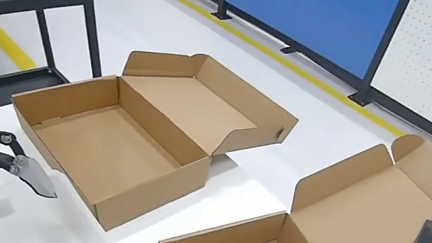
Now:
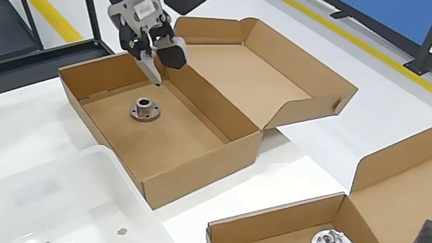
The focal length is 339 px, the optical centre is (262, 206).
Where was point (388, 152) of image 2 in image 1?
[323, 174]
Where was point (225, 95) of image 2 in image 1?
[177, 124]
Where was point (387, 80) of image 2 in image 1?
[334, 111]
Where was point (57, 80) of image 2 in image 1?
[10, 107]
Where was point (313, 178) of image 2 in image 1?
[257, 199]
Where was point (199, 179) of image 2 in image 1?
[151, 202]
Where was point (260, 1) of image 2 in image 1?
[214, 35]
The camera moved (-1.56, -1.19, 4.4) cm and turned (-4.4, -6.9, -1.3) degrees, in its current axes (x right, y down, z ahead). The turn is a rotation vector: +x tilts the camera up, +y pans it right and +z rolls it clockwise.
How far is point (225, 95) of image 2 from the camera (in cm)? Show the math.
Same point in image 1: (177, 124)
Lens distortion: small
With the camera's turn undone = (177, 124) rotated by (4.4, 6.9, 1.3) degrees = (220, 97)
Disparity in x = 220 - 225 = -5 px, too small to triangulate
Depth by eye ≈ 59.4 cm
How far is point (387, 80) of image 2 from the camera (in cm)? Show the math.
Same point in image 1: (334, 111)
Lens distortion: small
With the camera's turn undone = (334, 111) rotated by (4.4, 6.9, 1.3) degrees = (383, 81)
Disparity in x = 383 - 387 = -4 px, too small to triangulate
Depth by eye ≈ 184.3 cm
